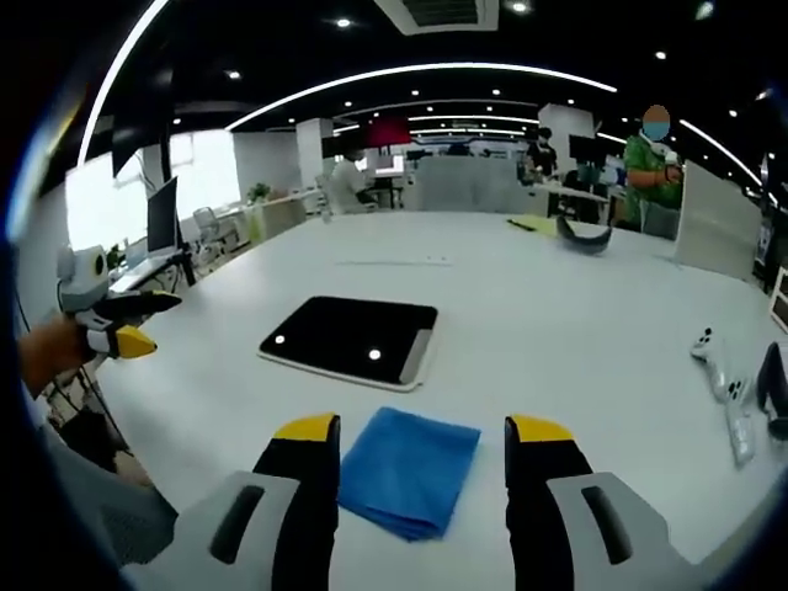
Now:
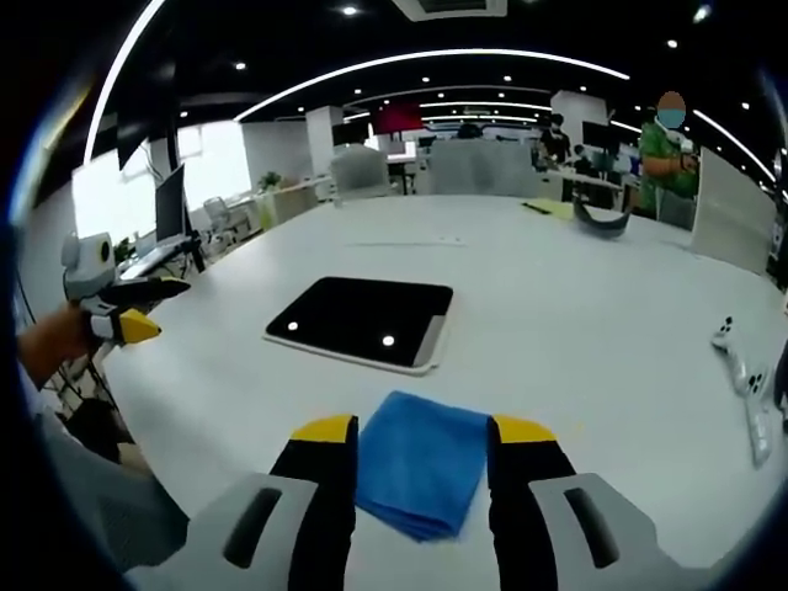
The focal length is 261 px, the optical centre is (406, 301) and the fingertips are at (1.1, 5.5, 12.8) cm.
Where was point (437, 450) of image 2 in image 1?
[424, 459]
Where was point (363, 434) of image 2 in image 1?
[354, 445]
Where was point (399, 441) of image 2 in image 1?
[388, 452]
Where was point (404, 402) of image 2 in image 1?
[392, 417]
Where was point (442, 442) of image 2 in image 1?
[428, 453]
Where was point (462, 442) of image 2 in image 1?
[447, 453]
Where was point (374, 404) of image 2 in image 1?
[363, 419]
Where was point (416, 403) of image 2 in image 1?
[404, 418]
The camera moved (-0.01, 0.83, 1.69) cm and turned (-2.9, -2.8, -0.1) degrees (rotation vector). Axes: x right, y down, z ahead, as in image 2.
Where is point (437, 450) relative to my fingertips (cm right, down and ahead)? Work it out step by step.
Match in image 1: (424, 459)
Lens distortion: too large to triangulate
Depth ≈ 16.2 cm
Right of the camera ≈ 2.2 cm
Down from the camera ≈ 10.5 cm
Offset = (right, down, depth) - fingertips = (2.2, 10.5, 16.2) - (1.1, 5.5, 12.8) = (1.1, 5.0, 3.4) cm
Would closing now pinch that exact spot? no
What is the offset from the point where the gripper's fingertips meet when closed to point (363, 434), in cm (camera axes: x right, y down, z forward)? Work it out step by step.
Match in image 1: (354, 445)
Lens distortion: too large to triangulate
Depth ≈ 18.1 cm
Right of the camera ≈ -3.3 cm
Down from the camera ≈ 10.3 cm
Offset = (right, down, depth) - fingertips = (-3.3, 10.3, 18.1) - (1.1, 5.5, 12.8) = (-4.4, 4.8, 5.3) cm
Would closing now pinch that exact spot? no
